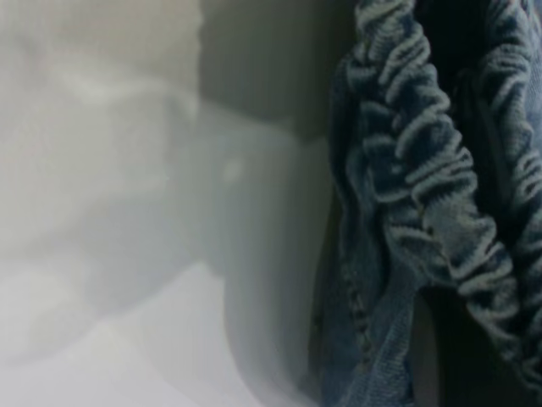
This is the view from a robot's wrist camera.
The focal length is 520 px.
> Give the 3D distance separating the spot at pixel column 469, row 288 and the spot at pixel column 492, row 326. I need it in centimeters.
0.9 cm
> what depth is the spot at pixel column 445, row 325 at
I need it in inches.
4.2 in
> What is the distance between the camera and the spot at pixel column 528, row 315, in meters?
0.105 m
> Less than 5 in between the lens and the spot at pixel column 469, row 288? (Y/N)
Y
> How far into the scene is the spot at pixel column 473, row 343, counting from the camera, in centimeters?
10.1 cm
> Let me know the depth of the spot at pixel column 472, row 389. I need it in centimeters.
8.6 cm
